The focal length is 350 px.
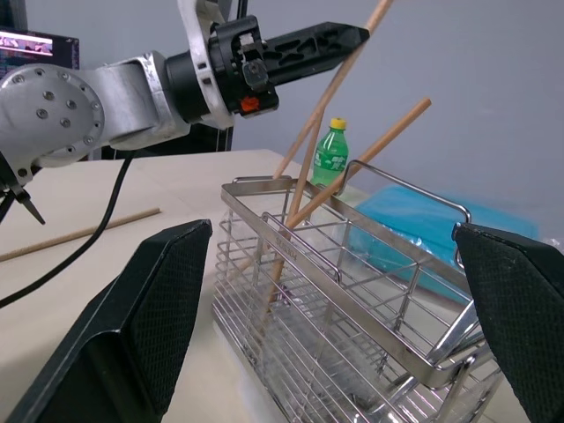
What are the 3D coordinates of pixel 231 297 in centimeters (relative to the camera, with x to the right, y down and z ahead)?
(-4.0, 7.4, 29.7)

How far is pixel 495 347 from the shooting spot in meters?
0.082

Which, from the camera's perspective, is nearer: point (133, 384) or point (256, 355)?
point (133, 384)

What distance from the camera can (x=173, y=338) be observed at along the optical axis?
73 mm

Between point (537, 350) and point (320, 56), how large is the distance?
0.630 feet

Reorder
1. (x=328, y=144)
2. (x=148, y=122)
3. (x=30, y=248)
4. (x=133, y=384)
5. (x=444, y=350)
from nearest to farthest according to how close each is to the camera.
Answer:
(x=133, y=384) → (x=444, y=350) → (x=148, y=122) → (x=30, y=248) → (x=328, y=144)

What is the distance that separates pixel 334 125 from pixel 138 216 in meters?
0.341

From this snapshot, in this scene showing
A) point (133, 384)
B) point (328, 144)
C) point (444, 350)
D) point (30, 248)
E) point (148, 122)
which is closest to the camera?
point (133, 384)

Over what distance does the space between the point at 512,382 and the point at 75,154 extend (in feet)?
0.762

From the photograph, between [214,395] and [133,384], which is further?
[214,395]

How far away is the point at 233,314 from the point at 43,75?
22.5cm

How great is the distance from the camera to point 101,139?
0.714 feet

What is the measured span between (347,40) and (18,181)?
0.212m

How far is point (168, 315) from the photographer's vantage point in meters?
0.071

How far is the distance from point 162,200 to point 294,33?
0.436 meters

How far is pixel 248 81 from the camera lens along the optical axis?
0.213 metres

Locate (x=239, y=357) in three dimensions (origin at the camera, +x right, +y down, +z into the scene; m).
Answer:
(-0.033, 0.126, 0.297)

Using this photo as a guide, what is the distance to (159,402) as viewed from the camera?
6.7 centimetres

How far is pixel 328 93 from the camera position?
0.226m

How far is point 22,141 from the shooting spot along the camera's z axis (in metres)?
0.192

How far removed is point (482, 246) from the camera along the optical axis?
0.285 feet

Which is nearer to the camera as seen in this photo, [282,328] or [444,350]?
[444,350]

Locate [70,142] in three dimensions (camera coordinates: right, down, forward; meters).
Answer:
(-0.124, -0.041, 0.205)
